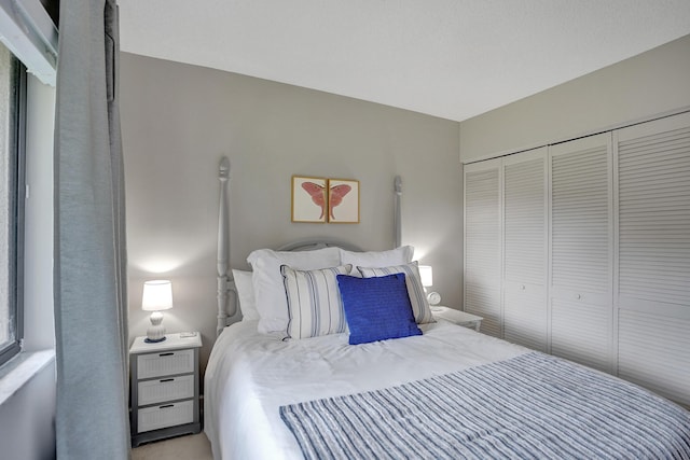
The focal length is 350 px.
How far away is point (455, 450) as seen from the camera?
100 cm

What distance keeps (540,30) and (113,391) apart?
2731mm

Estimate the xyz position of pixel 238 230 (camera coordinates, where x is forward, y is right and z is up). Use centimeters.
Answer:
(266, -81, 0)

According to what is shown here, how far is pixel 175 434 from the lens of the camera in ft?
7.16

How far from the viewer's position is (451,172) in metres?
3.68

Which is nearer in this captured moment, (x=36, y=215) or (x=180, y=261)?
(x=36, y=215)

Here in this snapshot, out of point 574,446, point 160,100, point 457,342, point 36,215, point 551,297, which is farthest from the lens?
point 551,297

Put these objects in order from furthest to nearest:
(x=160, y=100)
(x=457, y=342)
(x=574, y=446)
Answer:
1. (x=160, y=100)
2. (x=457, y=342)
3. (x=574, y=446)

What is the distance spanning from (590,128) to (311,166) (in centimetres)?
217

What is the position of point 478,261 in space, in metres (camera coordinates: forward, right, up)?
(3.58, 1.37, -0.32)

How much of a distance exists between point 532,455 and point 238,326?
175 cm

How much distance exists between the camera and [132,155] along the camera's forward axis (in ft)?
7.80

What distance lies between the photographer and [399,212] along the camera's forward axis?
10.7 feet

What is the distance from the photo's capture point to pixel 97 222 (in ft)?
3.62

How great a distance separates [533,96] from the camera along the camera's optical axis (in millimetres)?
3029

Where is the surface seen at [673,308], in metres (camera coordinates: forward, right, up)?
(2.24, 2.11, -0.51)

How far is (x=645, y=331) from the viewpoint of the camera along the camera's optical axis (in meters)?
2.37

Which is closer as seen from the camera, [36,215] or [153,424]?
[36,215]

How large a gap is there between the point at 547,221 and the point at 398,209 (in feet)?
4.13

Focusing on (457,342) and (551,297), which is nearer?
(457,342)

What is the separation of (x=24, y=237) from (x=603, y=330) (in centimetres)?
346

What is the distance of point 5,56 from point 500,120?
11.2 feet

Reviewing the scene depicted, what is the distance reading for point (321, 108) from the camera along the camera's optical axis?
9.79 ft
